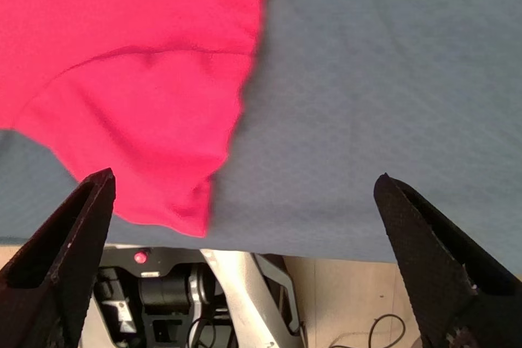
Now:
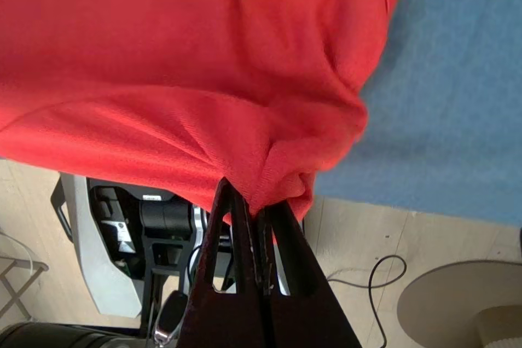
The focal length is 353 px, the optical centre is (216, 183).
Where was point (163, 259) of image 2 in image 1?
[164, 336]
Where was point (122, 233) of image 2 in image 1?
[122, 312]
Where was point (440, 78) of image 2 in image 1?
[338, 162]
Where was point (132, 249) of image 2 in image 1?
[132, 329]
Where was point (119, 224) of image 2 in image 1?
[119, 304]
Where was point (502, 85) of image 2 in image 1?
[380, 163]
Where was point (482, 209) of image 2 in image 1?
hidden
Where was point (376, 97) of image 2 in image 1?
[300, 177]
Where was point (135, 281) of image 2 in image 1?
out of view
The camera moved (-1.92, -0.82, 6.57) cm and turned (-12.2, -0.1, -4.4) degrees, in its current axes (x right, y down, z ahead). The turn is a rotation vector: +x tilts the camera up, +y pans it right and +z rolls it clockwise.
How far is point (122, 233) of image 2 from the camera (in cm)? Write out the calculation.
Match in image 1: (122, 312)
Lens distortion: small
Corrected for the turn = (122, 312) rotated by (12.2, 0.1, 4.4) degrees = (121, 225)
Shift in y = 225 - 233 = -8 px, too small to triangulate
Depth by eye ~ 85.4 cm
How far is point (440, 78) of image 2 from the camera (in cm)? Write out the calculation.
Match in image 1: (338, 162)
Lens distortion: small
Corrected for the turn = (338, 162) rotated by (12.2, 0.1, 4.4) degrees = (347, 94)
Shift in x = 347 - 440 = -93 px
Pixels from centre = 347 - 216 = 131 px
Depth = (focal length * move right - pixels from centre * move ahead) / shift = (353 * (-1.92) - 131 * 6.57) / (-93) = (-677.76 - 860.67) / (-93) = -1538.43 / (-93) = 16.5 cm
